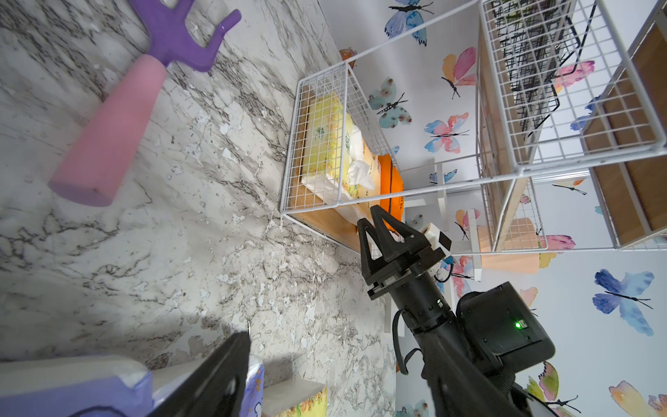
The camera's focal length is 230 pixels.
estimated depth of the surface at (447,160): 77.7 centimeters.
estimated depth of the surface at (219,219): 21.5 centimeters.
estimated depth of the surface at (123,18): 16.3 centimeters.
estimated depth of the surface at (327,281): 37.2 centimeters.
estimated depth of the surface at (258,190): 26.0 centimeters.
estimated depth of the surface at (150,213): 16.8 centimeters.
